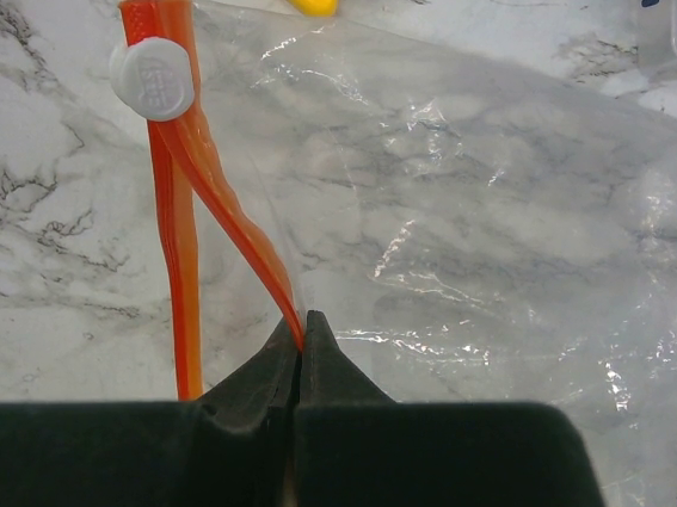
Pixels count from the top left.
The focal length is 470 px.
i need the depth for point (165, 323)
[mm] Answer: 255
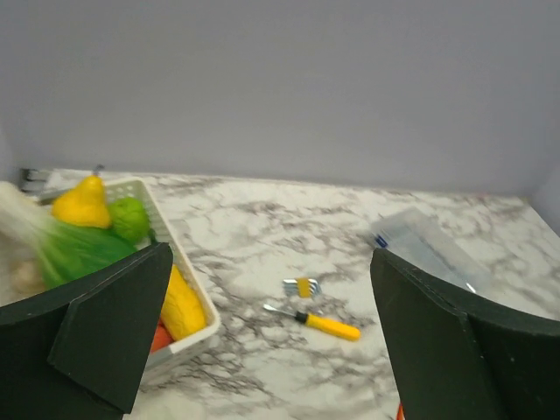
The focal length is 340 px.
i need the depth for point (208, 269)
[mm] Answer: 548
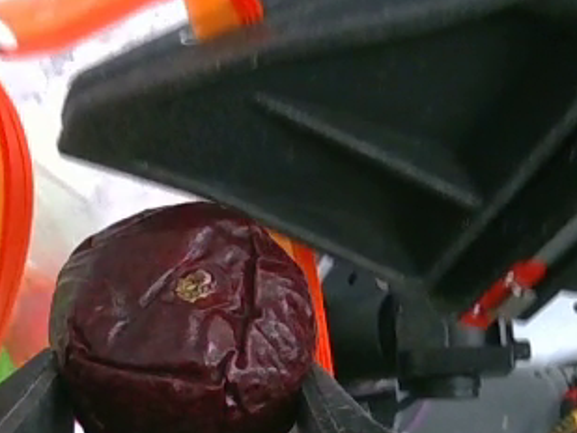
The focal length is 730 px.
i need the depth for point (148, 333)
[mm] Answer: 120
